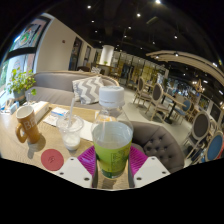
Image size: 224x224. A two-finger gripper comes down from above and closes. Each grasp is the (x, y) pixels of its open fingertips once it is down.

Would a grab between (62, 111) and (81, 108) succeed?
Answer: Yes

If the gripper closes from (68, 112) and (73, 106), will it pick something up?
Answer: Yes

